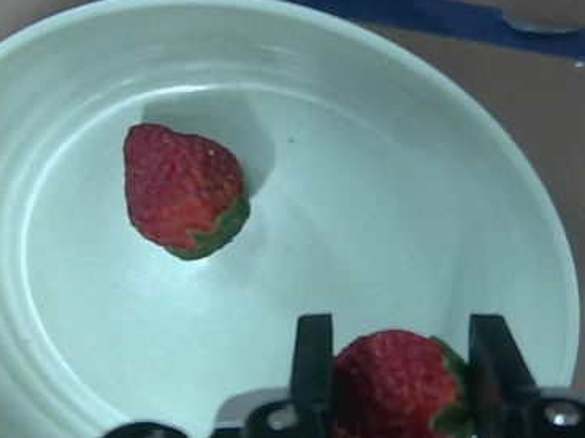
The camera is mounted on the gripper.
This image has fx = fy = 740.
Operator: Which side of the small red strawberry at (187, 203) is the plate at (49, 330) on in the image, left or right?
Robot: left
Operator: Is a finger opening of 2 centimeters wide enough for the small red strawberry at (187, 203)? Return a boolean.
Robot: false
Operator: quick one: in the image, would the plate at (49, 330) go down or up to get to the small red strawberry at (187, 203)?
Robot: up
